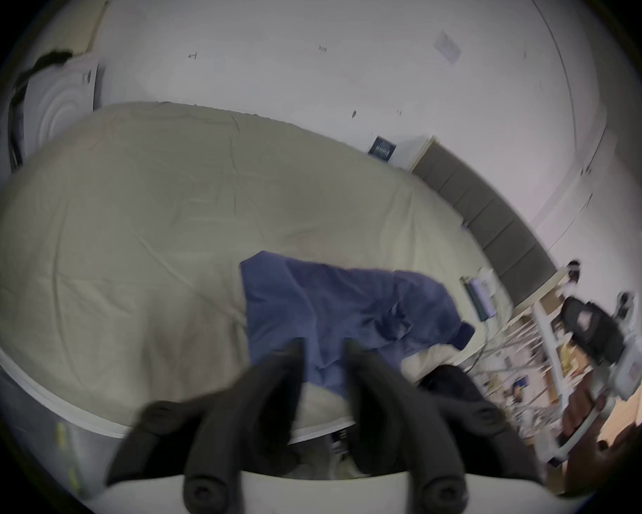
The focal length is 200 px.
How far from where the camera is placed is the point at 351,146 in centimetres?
104.1

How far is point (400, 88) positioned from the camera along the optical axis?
87.1 cm

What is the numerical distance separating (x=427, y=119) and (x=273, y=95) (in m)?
1.035

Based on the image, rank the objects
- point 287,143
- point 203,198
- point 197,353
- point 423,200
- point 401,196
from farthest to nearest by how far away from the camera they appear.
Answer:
point 423,200, point 401,196, point 287,143, point 203,198, point 197,353

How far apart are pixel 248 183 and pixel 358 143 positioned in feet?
3.433

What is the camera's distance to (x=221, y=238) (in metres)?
0.265

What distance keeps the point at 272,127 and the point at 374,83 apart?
2.287 ft

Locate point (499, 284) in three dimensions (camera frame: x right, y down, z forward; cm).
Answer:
(81.4, 13.2, 66.3)

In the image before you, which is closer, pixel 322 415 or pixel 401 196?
pixel 322 415

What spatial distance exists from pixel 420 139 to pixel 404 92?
38.9 cm

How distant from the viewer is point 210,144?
428mm

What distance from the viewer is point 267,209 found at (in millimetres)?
348

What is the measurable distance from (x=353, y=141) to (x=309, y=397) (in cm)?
132.1

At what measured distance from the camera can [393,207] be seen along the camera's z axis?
62.4 cm

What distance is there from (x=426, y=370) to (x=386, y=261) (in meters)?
0.236

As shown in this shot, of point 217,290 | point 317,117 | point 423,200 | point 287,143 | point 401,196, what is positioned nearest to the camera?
point 217,290

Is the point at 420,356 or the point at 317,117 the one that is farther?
the point at 317,117

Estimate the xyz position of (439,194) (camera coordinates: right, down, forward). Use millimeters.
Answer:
(734, -387, 1056)

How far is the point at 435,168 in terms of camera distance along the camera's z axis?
1.088 m

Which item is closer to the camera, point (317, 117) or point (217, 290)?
point (217, 290)

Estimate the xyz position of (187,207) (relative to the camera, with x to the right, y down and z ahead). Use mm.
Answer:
(-216, -79, 270)

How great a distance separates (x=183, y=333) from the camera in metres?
0.170

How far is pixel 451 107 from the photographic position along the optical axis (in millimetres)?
964
